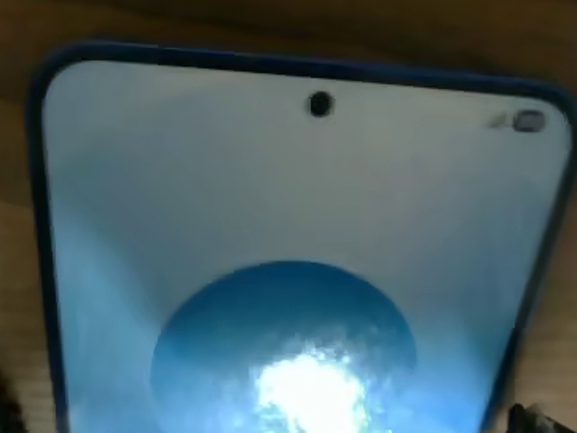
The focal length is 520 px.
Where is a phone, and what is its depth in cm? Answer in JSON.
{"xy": [300, 209], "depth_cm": 7.4}
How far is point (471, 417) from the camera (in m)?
0.092
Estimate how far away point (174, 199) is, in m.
0.073
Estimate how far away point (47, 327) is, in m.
0.085
